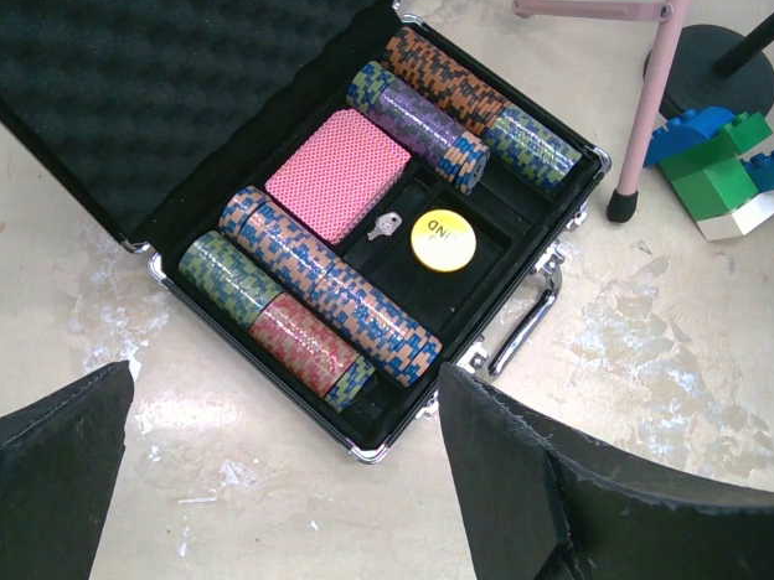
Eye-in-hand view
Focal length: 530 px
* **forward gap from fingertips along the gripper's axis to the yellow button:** 22 centimeters
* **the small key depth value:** 41 centimeters
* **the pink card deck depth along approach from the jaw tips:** 25 centimeters
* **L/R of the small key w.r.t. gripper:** right
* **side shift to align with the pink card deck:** right by 3 centimeters
